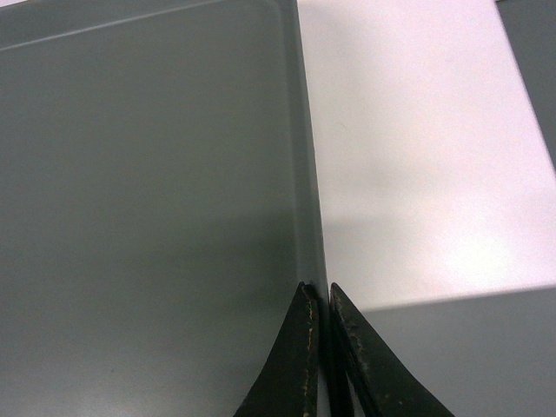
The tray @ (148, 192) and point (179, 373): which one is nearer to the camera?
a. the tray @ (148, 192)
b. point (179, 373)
b
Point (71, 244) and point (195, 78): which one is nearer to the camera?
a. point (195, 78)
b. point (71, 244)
b
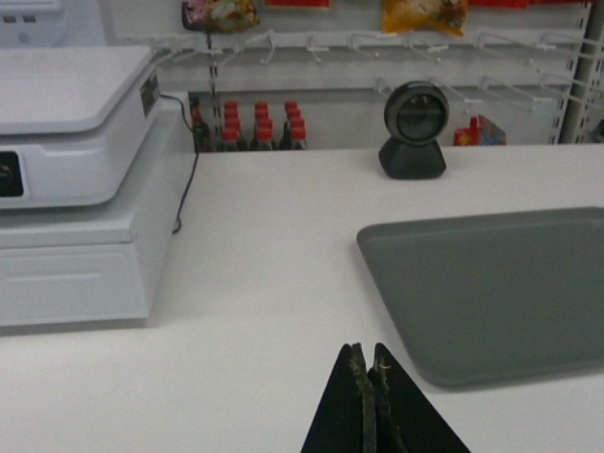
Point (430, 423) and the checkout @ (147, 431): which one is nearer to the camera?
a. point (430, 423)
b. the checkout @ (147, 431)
a
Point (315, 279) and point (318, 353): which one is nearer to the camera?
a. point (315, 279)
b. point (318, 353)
b
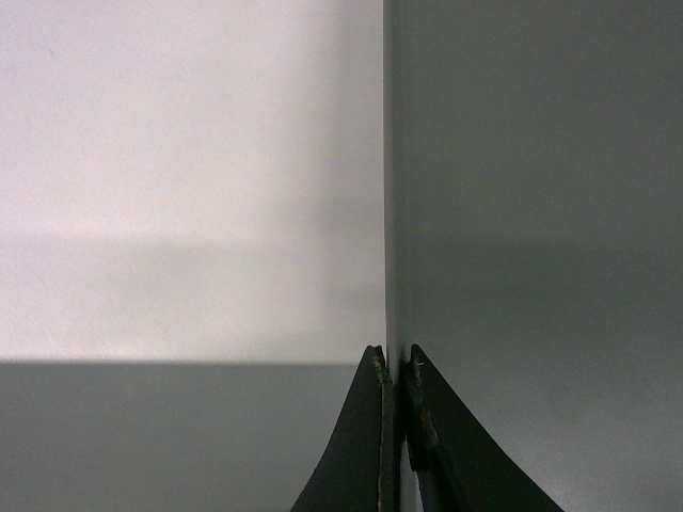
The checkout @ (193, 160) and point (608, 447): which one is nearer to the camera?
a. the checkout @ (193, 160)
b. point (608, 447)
b
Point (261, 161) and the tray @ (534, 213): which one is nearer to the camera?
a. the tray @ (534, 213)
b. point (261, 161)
a
